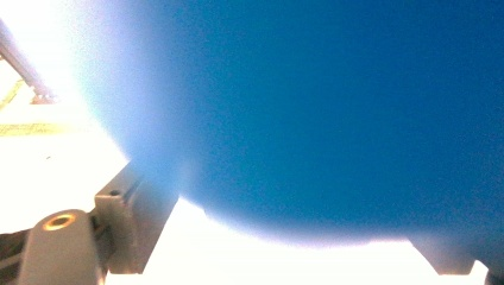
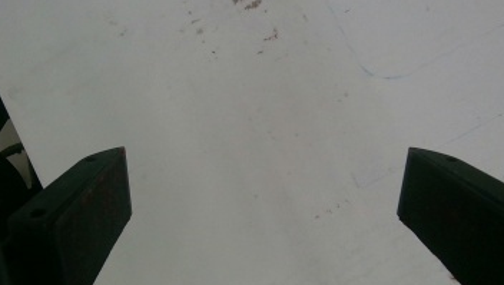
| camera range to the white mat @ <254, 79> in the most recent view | 28 cm |
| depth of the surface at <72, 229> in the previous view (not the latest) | 6 cm |
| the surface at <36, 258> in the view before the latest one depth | 5 cm |
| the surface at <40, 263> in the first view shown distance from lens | 5 cm |
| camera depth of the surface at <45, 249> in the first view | 5 cm |
